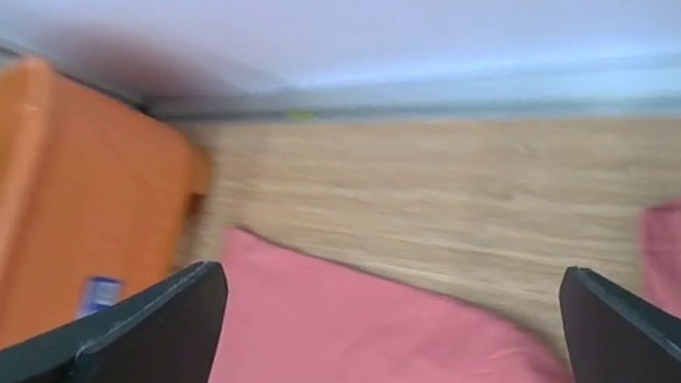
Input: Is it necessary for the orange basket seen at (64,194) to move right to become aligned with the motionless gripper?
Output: Yes.
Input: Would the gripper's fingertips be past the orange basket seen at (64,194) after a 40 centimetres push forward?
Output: Yes.
